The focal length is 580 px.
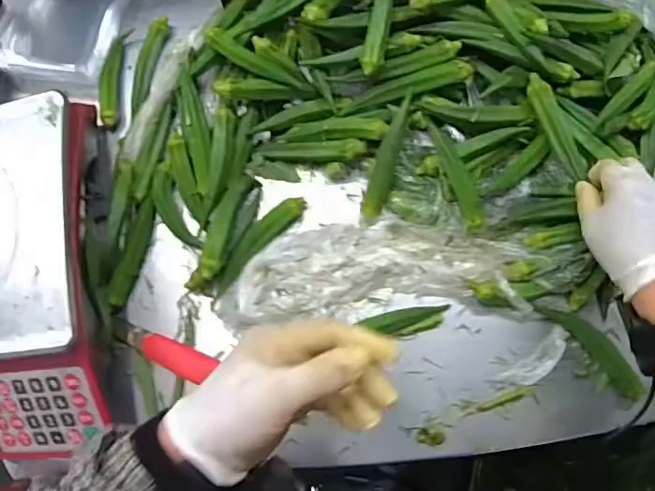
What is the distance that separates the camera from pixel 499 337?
0.49 meters

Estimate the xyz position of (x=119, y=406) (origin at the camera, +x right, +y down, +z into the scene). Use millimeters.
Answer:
(-192, 150, 492)

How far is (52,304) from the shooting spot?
40.4 centimetres

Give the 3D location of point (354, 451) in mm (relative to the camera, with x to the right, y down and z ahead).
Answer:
(20, 178, 474)

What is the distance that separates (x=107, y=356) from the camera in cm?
48.0

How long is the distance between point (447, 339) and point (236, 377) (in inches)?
9.90

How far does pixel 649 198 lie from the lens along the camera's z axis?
1.204ft

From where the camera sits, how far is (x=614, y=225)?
14.84 inches

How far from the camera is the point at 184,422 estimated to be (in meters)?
0.29

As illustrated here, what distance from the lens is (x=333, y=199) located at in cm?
52.6

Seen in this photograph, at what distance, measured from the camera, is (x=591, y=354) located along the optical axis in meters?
0.47

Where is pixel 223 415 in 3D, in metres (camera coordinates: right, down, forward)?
(-0.054, 0.088, 0.284)

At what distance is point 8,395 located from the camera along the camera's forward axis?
1.400ft
